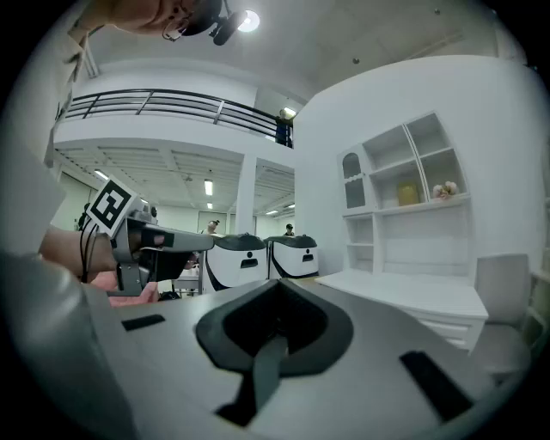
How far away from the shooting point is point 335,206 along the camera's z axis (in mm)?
1468

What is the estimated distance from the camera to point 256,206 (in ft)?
18.770

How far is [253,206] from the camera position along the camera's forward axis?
1880 millimetres

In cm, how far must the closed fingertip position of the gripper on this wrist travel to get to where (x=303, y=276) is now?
134.5

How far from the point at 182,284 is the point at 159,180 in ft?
9.963

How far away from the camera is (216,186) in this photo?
3568mm

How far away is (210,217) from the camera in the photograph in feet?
17.719

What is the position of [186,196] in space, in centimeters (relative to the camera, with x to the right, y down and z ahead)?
(-315.6, -71.9, 397.5)

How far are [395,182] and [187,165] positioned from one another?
3.477 meters

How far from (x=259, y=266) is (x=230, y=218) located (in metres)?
4.900

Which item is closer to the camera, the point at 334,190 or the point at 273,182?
the point at 334,190

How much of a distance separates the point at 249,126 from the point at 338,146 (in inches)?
68.70

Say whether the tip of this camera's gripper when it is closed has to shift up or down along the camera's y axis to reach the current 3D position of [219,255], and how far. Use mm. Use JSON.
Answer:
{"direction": "down", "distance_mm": 255}

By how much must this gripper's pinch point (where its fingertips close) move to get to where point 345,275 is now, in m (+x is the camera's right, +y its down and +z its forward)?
(0.563, 0.417, 0.815)

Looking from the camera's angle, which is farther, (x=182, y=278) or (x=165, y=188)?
(x=165, y=188)

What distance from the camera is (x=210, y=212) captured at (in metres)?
5.443

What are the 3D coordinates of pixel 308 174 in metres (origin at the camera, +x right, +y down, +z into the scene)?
(0.508, -0.676, 1.956)

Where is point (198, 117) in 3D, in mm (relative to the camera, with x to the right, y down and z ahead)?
(-1347, -1732, 1726)

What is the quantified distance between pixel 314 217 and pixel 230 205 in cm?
390.5

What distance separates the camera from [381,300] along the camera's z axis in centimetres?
46.2

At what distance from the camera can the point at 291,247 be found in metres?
1.309

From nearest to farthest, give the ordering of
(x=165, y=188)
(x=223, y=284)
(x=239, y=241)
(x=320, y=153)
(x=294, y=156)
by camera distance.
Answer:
(x=223, y=284) < (x=239, y=241) < (x=320, y=153) < (x=294, y=156) < (x=165, y=188)

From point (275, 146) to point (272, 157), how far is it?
265mm

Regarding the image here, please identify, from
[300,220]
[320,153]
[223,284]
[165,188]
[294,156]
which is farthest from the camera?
[165,188]

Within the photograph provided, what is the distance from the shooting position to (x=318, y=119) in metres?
1.797

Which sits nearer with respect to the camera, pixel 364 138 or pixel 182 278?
pixel 364 138

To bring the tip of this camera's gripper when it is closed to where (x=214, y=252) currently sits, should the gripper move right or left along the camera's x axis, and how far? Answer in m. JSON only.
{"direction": "left", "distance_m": 0.501}
